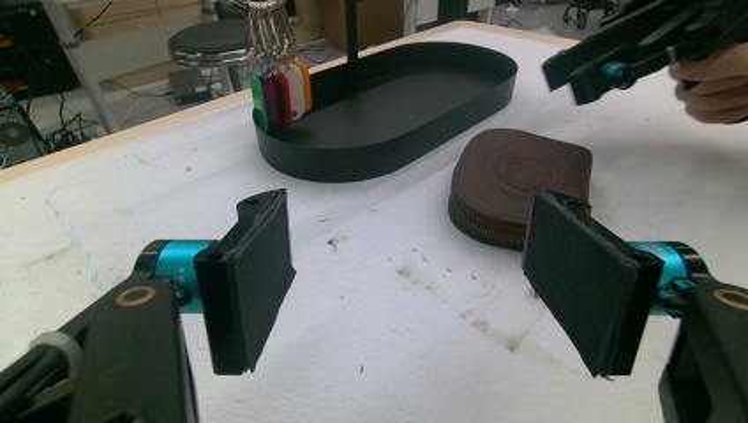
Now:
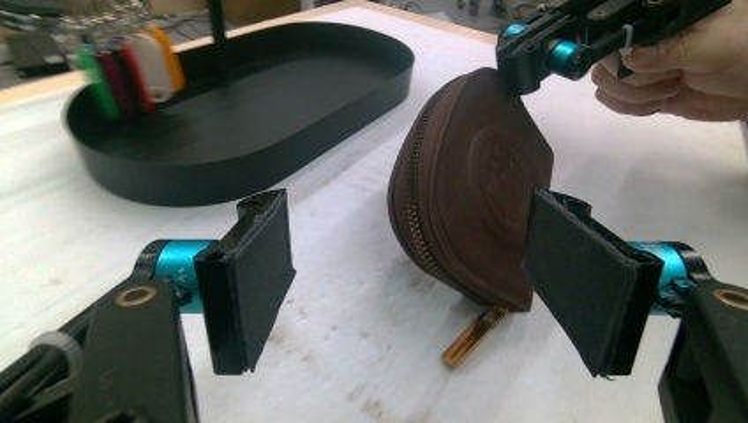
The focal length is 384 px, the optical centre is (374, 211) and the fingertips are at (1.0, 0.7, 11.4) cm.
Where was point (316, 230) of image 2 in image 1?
[432, 203]
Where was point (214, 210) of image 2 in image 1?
[353, 186]
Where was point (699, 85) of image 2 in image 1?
out of view
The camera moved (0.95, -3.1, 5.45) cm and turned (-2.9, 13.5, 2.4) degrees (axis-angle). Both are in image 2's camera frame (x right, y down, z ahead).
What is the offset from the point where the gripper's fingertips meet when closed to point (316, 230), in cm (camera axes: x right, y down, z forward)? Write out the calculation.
Same point in image 1: (432, 203)
Lens distortion: small
With the camera's turn undone = (432, 203) rotated by (2.9, -13.5, -2.4) degrees = (340, 183)
Shift in y = 183 − 230 = -47 px
Pixels from centre = 183 − 211 = -28 px
Depth = (focal length × move down − pixels from centre × move ahead) / shift = (384 × (-3.1) − (-28) × 5.45) / (-47) = (-1190.4 − (-152.6)) / (-47) = -1037.8 / (-47) = 22.1 cm
Right of the camera = (x − centre x) × depth / focal length = (316 − 374) × 22.1 / 384 = -3.3 cm
Down from the camera = (y − centre y) × depth / focal length = (230 − 211) × 22.1 / 384 = 1.1 cm
From the fingertips = (right, down, depth) − fingertips = (-3.3, 1.1, 22.1) − (1.0, 0.7, 11.4) = (-4.3, 0.4, 10.7) cm
Between the fingers? no
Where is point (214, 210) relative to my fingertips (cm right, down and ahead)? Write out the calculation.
Same point in image 1: (353, 186)
Lens distortion: small
With the camera's turn undone = (353, 186) rotated by (2.9, -13.5, -2.4) degrees = (257, 168)
Shift in x = 257 − 214 = 43 px
Pixels from centre = 257 − 374 = -117 px
Depth = (focal length × move right − pixels from centre × move ahead) / shift = (384 × 0.95 − (-117) × 5.45) / 43 = (364.8 − (-637.65)) / 43 = 1002.45 / 43 = 23.3 cm
Right of the camera = (x − centre x) × depth / focal length = (214 − 374) × 23.3 / 384 = -9.7 cm
Down from the camera = (y − centre y) × depth / focal length = (210 − 211) × 23.3 / 384 = -0.1 cm
From the fingertips = (right, down, depth) − fingertips = (-9.7, -0.1, 23.3) − (1.0, 0.7, 11.4) = (-10.7, -0.8, 11.9) cm
Between the fingers? no
